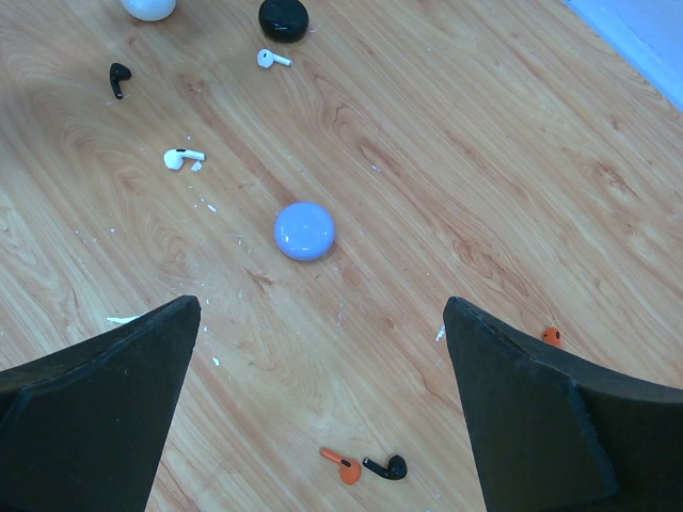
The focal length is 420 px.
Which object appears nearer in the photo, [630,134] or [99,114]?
[99,114]

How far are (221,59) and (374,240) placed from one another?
0.746 feet

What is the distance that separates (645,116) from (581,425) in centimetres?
54.2

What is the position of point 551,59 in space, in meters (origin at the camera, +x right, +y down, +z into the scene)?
(0.245, -0.223, 0.472)

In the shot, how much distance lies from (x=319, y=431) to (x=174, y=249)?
0.596 feet

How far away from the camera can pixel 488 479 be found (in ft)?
0.360

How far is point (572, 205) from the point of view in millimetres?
414

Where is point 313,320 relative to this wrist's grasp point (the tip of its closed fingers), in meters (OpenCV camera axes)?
(-0.014, 0.035, 0.185)

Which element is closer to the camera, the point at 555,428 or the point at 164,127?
the point at 555,428

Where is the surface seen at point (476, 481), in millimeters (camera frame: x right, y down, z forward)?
(107, 177, 319)

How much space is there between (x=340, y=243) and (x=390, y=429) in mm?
154

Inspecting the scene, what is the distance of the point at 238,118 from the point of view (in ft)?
1.240

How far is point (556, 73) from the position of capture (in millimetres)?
467

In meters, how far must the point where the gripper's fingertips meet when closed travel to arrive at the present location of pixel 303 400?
0.191

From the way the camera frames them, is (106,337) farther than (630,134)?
No

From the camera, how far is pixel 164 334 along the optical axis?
12.2 centimetres

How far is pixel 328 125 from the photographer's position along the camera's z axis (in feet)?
1.288

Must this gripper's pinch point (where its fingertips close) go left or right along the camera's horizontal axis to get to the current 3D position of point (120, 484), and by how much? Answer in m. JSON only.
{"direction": "left", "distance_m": 0.046}

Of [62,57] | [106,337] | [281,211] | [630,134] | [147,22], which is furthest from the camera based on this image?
[630,134]

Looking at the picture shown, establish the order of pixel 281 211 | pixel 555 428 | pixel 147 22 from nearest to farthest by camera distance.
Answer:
pixel 555 428 < pixel 281 211 < pixel 147 22

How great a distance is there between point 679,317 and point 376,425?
318 mm

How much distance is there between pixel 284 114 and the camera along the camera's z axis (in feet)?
1.271

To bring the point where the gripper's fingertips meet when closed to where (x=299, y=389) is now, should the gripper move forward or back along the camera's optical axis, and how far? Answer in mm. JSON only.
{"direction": "forward", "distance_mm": 167}

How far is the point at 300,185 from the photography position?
36.9cm

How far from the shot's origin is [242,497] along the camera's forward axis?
28.8 cm

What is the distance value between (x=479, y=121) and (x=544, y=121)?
0.078 metres

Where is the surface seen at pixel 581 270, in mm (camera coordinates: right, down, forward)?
(232, 16, 393)
